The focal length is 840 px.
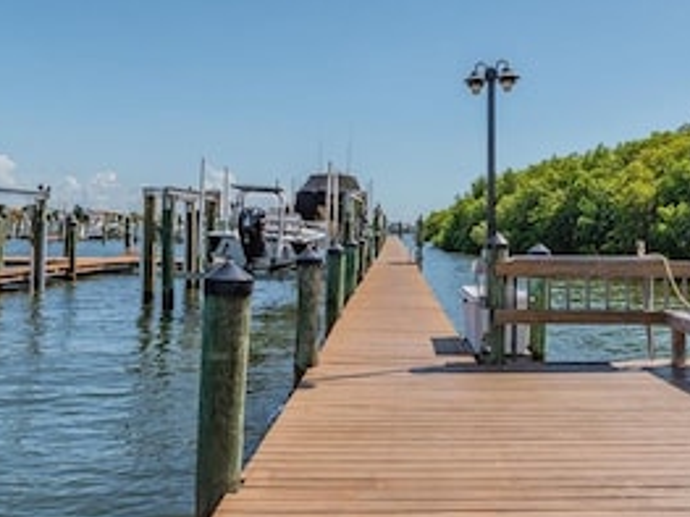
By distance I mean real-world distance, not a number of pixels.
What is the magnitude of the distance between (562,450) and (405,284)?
14.1m

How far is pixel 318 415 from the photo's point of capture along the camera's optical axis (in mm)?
5197

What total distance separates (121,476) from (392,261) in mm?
22994

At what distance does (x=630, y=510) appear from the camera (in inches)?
129

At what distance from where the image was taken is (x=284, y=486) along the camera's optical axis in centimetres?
374

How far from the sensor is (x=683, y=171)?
32.1 m

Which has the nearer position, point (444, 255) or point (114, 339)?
point (114, 339)

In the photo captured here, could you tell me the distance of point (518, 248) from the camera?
49.9 meters

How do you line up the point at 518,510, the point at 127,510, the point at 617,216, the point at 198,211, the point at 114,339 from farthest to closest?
1. the point at 617,216
2. the point at 198,211
3. the point at 114,339
4. the point at 127,510
5. the point at 518,510

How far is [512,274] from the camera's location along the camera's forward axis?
22.4ft

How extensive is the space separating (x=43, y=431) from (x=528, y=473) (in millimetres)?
6356

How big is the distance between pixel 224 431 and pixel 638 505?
66.8 inches

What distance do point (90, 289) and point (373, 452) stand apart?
23.3m

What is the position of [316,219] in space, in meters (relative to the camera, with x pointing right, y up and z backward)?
(-1.41, 2.30, -47.30)

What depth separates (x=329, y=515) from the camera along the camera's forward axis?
333cm

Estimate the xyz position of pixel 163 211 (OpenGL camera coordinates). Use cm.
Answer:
(-448, 127, -2209)

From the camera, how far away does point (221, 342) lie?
371 centimetres

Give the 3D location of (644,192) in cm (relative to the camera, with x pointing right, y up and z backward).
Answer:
(1324, 288, -3545)

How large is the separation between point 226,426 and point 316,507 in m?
0.50

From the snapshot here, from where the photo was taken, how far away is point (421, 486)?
3.69m

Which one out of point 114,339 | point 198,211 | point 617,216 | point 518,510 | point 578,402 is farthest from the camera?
point 617,216

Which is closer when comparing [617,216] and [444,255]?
[617,216]

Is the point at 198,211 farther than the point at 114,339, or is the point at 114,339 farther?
the point at 198,211
